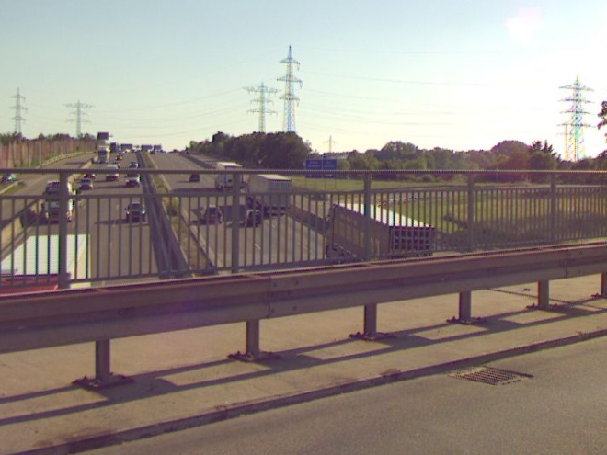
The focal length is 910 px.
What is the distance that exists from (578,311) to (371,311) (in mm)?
2188

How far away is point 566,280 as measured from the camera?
37.9 feet

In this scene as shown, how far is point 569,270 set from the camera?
943cm

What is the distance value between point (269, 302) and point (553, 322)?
10.9ft

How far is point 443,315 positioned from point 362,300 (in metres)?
1.88

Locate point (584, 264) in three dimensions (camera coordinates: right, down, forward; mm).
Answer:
(2942, 356, 9627)

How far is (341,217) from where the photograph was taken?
40.5ft

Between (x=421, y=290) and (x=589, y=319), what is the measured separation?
2086 millimetres

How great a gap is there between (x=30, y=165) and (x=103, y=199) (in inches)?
37.9

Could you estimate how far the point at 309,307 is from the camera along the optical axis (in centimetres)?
702

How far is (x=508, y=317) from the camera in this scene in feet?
29.3

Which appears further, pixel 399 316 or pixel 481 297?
pixel 481 297

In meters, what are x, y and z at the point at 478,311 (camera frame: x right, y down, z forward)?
(1.78, 0.80, 9.35)

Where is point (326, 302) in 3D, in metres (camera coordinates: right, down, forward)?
(0.19, 0.56, 7.14)

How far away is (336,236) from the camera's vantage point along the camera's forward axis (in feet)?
40.7

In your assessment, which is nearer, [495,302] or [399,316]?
[399,316]

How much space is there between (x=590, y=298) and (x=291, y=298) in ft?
15.6

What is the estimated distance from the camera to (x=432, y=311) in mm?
9243

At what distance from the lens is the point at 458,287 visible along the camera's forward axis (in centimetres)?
820

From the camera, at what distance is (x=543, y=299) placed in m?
9.96
